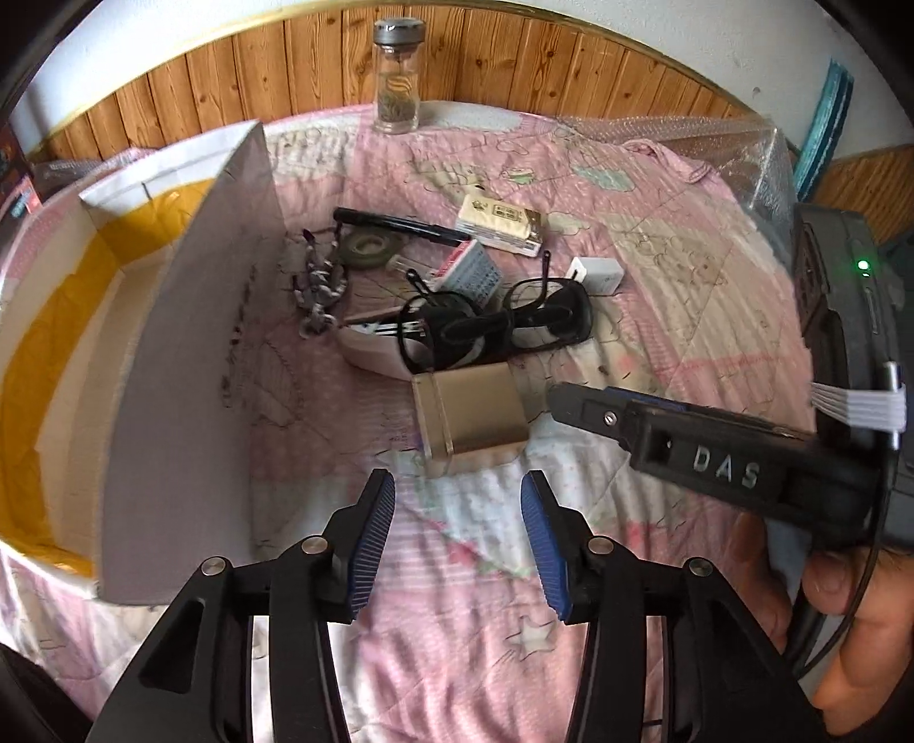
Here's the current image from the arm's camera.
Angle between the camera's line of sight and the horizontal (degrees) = 59°
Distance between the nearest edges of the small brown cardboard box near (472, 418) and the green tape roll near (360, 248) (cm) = 14cm
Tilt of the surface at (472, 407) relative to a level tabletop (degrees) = 4°
